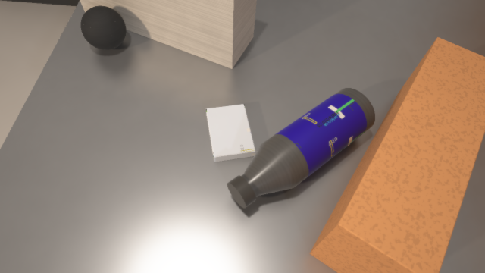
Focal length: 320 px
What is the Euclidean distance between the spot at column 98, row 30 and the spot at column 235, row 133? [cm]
22.3
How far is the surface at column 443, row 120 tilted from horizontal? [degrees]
0
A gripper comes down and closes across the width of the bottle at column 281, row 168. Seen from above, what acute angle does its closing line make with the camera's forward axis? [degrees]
39
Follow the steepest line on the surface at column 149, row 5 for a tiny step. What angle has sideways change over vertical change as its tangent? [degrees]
0
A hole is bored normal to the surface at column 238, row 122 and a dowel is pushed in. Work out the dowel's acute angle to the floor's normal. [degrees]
0
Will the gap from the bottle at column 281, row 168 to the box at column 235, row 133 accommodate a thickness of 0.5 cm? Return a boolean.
True
